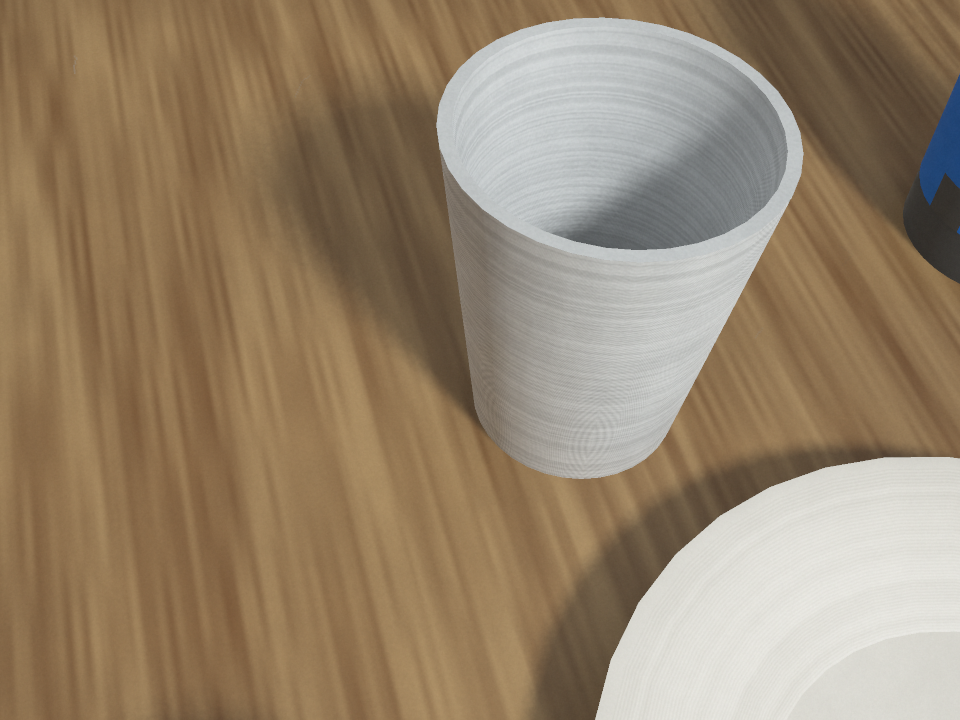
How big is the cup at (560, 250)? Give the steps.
Real size ≈ 9.8 cm
Endpoints: (476, 411), (677, 30)
Size in pixels = √((677 - 476)² + (411 - 30)²) = 431 px
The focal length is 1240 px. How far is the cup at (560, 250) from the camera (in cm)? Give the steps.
Depth = focal length × real size / size in pixels = 1240 × 9.8 / 431 = 28.2 cm
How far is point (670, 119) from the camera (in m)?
0.273
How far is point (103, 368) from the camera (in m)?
0.307
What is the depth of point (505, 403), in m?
0.277
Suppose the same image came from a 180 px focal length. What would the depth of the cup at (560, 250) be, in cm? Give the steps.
Depth = focal length × real size / size in pixels = 180 × 9.8 / 431 = 4.1 cm
